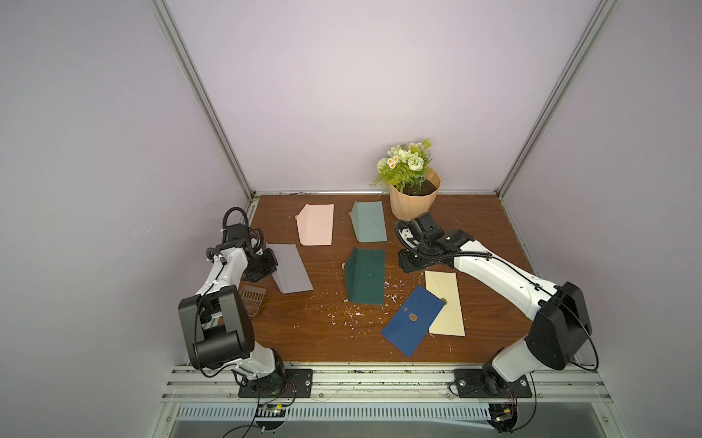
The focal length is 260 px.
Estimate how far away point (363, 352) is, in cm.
80.7
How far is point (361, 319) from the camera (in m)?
0.867
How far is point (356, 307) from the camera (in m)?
0.896
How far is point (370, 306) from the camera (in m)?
0.898
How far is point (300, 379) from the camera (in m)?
0.756
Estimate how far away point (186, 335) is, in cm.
44.0
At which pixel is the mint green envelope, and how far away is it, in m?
(368, 218), 1.136 m
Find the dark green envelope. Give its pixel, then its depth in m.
(365, 267), 0.999 m
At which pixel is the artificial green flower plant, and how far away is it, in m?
(403, 168), 0.900 m
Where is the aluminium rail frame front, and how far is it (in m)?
(332, 383), 0.766 m
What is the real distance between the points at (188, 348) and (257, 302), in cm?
48.3
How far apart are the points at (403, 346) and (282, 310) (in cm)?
41.0
